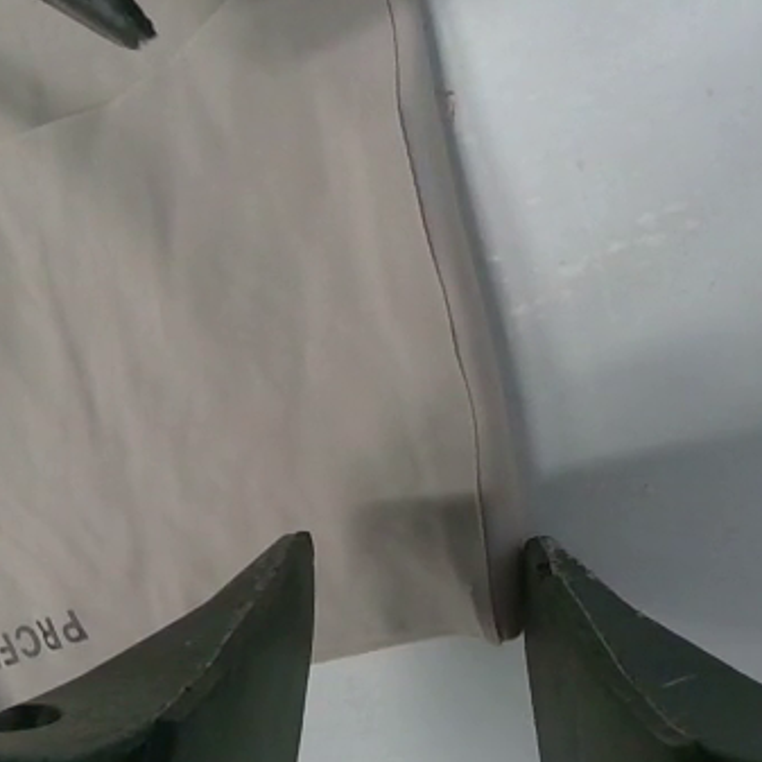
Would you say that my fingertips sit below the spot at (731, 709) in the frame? no
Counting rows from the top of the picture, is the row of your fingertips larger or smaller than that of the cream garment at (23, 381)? larger
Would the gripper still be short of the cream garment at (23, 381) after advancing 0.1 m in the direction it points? no
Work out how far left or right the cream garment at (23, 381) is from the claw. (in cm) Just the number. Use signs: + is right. -8.3
